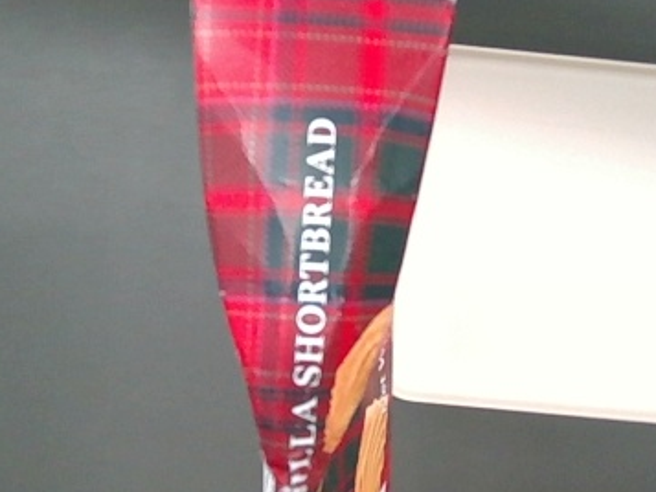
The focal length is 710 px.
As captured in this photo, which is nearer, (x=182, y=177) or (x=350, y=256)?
(x=350, y=256)

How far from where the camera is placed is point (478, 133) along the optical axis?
53.4 centimetres

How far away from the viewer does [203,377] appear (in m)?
0.547

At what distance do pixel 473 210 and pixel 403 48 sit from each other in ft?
1.417

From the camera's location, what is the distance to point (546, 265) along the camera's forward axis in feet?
1.744

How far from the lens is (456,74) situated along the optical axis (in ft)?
1.753

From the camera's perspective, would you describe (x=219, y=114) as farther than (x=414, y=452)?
No

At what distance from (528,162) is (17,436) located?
1.461 feet

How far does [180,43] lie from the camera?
1.787ft

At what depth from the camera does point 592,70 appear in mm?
529

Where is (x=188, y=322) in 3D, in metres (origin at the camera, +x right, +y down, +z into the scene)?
(-0.106, 0.059, 0.547)

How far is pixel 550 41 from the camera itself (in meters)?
0.532

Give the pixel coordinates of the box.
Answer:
(316,256)

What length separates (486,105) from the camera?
0.533 metres

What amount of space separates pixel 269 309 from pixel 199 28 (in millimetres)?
46

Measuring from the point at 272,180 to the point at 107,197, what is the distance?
463 mm

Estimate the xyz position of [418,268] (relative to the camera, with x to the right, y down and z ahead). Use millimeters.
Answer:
(68, 18, 537)
